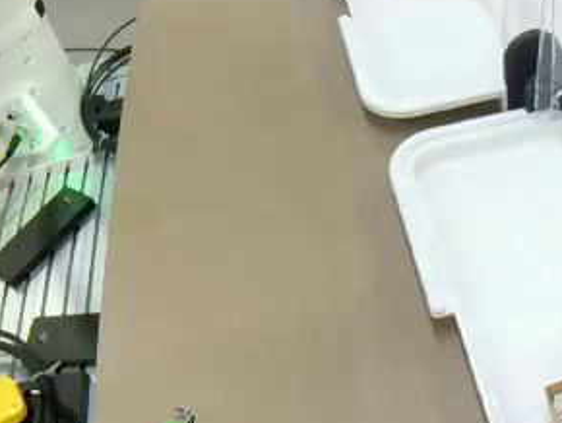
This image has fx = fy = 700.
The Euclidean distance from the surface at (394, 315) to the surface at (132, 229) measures 25.5 cm.
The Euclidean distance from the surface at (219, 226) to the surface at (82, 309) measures 26.7 cm.
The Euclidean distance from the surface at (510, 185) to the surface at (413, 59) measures 20.2 cm.
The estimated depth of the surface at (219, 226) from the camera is 59.3 cm.
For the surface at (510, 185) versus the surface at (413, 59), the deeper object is the surface at (413, 59).
